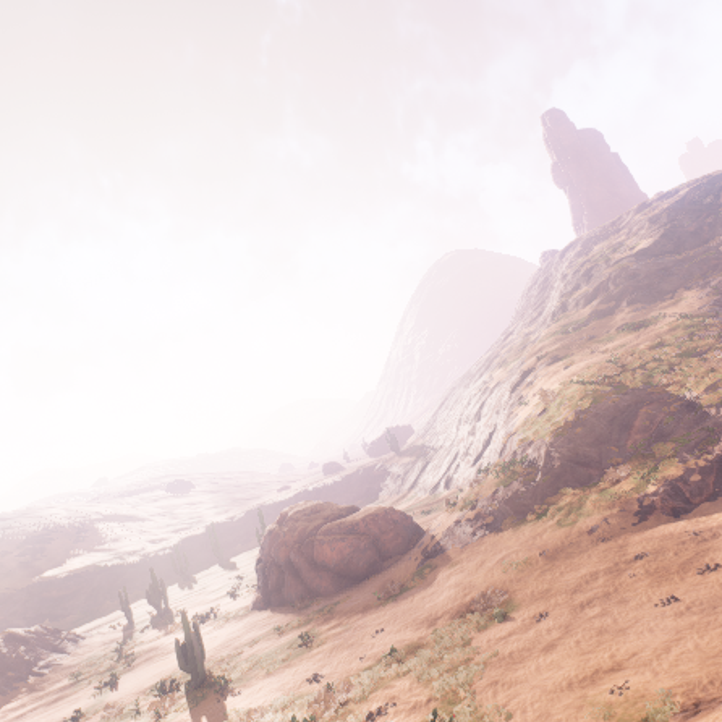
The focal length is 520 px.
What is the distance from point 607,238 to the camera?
69242mm

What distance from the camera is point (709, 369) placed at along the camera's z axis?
94.8 ft

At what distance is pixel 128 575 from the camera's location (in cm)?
6387

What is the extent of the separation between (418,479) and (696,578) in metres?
45.6

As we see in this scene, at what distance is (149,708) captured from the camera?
21.6m

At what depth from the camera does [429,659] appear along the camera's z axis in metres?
17.2

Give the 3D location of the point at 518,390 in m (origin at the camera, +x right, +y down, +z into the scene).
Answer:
(12.92, 2.36, 42.20)

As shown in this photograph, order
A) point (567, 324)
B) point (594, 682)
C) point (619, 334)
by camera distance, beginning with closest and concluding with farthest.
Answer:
point (594, 682), point (619, 334), point (567, 324)

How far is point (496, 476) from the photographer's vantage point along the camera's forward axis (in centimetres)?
2945

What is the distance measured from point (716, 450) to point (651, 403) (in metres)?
5.07

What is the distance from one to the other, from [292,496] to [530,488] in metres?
54.2

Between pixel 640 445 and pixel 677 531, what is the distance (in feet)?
22.7

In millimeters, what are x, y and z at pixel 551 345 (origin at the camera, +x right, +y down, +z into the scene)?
(17614, -1498, 47455)

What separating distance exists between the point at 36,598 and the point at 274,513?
28645 mm

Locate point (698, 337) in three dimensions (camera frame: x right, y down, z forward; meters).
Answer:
(22.20, -1.59, 33.50)

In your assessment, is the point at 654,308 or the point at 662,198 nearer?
the point at 654,308

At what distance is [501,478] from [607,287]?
33860 millimetres

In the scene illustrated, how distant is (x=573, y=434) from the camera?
28398 mm

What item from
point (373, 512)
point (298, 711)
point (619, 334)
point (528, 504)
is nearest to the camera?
point (298, 711)

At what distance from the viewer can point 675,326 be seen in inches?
1464

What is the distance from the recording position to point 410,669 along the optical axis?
17.0m

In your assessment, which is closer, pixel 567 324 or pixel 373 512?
pixel 373 512

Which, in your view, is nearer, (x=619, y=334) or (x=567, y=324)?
(x=619, y=334)
